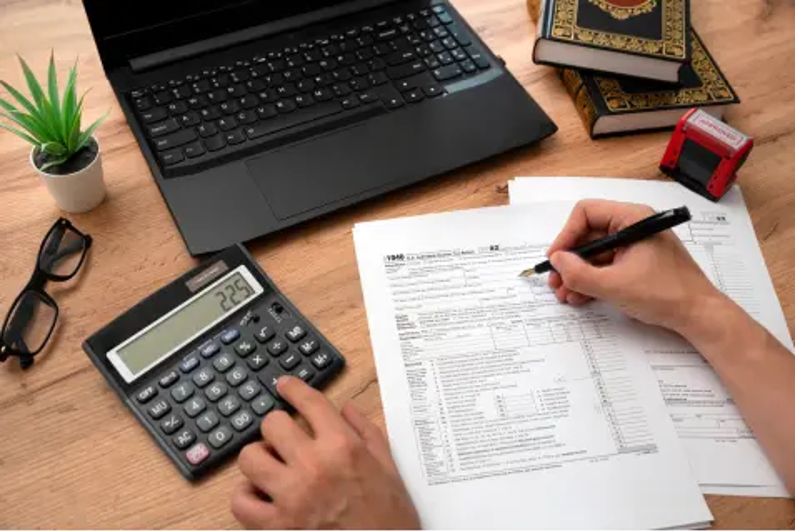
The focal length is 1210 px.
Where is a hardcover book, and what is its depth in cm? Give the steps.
Position in the image: (649, 95)
Endpoints: (575, 105), (730, 85)
Span in the image = √((730 − 575)² + (105 − 85)²) = 156 px
True span ≈ 14.2 cm
Depth = focal length × true span / span in the image = 1210 × 14.2 / 156 = 110.1 cm
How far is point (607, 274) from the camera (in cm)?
94.8
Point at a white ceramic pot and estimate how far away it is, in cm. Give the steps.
Position in the image: (75, 185)
Endpoints: (42, 179), (104, 189)
Span in the image = √((104 − 42)² + (189 − 179)²) = 63 px
True span ≈ 5.1 cm
Depth = focal length × true span / span in the image = 1210 × 5.1 / 63 = 98.0 cm
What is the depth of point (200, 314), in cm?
93.4
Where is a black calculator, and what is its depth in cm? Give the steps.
Position in the image: (210, 359)
Endpoints: (124, 399), (300, 316)
Span in the image = √((300 − 124)² + (399 − 316)²) = 195 px
True span ≈ 14.8 cm
Depth = focal length × true span / span in the image = 1210 × 14.8 / 195 = 91.8 cm
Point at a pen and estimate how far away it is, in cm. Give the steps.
Position in the image: (622, 237)
Endpoints: (519, 276), (689, 212)
Span in the image = √((689 − 519)² + (276 − 212)²) = 182 px
True span ≈ 14.2 cm
Depth = focal length × true span / span in the image = 1210 × 14.2 / 182 = 94.4 cm
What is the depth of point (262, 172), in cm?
101.8
